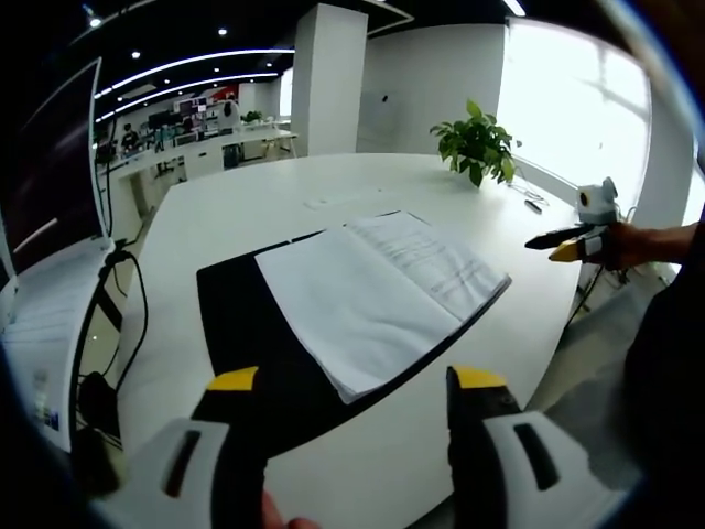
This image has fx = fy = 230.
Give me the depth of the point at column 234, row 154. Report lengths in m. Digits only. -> 3.663
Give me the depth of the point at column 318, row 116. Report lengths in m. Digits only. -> 2.401
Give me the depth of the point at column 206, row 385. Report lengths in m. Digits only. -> 0.194
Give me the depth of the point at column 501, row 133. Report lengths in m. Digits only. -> 0.711
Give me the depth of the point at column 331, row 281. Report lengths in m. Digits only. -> 0.341
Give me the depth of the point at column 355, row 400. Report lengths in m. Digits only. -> 0.207
